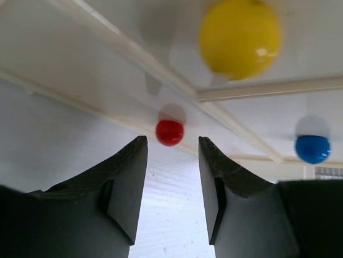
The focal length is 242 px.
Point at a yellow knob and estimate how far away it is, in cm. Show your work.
Position in the image: (241, 37)
Opposite edges: (198, 38), (281, 38)
Size in pixels = 281 - 198 = 83 px
Real size ≈ 1.8 cm
Distance = focal length × real size / size in pixels = 242 × 1.8 / 83 = 5.2 cm
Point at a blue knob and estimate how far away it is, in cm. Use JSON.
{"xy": [312, 148], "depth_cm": 13.6}
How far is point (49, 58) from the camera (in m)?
0.089
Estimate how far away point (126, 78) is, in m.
0.095
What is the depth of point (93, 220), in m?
0.061
